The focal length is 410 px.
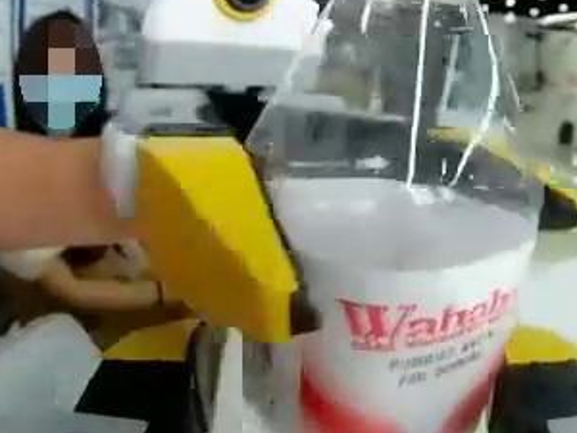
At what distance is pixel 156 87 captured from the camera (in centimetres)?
14.8

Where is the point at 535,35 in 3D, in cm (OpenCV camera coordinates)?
(308.7, -220.4, 406.9)

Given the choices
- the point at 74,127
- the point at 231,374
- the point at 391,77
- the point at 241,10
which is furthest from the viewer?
the point at 74,127

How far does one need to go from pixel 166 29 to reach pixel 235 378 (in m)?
0.40

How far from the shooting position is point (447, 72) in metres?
0.06

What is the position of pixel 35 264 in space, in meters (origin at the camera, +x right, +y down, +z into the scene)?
(-0.465, 0.106, 0.645)

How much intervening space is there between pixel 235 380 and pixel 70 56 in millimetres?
648

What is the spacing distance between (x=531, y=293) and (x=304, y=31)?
1.764 feet

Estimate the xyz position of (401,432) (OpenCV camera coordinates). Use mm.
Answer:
(19, 40, 65)

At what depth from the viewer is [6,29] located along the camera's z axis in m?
1.35

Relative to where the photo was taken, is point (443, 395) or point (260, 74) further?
point (260, 74)

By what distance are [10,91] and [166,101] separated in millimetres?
1841

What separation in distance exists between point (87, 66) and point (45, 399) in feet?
2.23

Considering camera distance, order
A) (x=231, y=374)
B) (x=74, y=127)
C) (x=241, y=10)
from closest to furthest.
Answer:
(x=241, y=10) → (x=231, y=374) → (x=74, y=127)

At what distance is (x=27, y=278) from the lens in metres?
0.65

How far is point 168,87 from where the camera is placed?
15.0 cm

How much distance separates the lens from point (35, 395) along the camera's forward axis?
21.8 centimetres

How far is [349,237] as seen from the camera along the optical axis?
54 mm

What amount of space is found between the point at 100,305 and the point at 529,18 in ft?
18.02

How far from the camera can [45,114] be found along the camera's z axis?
26.39 inches

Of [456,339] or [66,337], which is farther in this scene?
[66,337]

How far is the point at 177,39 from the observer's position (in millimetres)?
139

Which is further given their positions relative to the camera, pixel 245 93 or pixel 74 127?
pixel 74 127
